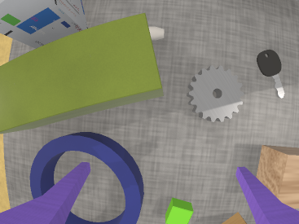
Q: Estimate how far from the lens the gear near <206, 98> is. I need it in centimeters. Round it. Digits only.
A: 14
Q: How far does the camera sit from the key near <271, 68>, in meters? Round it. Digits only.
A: 0.15
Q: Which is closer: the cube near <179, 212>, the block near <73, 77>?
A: block
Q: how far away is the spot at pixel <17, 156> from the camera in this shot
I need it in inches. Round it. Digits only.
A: 7
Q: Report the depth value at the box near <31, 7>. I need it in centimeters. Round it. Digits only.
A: 10
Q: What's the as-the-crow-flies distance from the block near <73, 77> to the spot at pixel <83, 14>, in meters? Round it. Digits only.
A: 0.09
